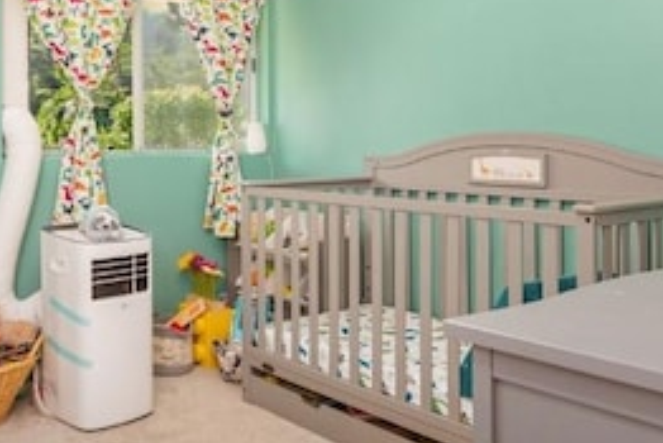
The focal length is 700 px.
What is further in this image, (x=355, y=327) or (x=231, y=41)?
(x=231, y=41)

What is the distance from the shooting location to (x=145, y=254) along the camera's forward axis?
257cm

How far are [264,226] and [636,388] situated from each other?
213 cm

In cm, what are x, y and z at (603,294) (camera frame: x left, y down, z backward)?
(-36, 9, -106)

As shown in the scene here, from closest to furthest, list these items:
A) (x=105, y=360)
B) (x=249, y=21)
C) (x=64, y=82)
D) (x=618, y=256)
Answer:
(x=618, y=256) → (x=105, y=360) → (x=64, y=82) → (x=249, y=21)

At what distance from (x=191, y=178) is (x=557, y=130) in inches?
67.2

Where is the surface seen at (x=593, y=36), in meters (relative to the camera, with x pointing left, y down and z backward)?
(-0.90, -0.67, -2.64)

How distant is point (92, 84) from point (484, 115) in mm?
1698

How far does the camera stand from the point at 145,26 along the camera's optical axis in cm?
339

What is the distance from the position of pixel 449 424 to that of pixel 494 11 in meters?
1.60

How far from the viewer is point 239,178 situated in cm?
362

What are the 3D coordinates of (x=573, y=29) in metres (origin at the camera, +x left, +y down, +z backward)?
(-0.85, -0.71, -2.68)

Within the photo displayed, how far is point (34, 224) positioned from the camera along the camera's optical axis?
2.93m

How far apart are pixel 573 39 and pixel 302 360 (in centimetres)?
153

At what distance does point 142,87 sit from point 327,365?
5.56 ft

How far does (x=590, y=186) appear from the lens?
105 inches

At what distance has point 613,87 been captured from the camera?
261cm

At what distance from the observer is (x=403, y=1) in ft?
10.4

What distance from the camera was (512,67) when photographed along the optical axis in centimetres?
287

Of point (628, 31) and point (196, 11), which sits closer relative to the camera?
point (628, 31)

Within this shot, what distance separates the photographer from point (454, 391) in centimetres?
219

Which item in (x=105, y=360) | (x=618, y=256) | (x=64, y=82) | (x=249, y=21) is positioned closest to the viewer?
(x=618, y=256)
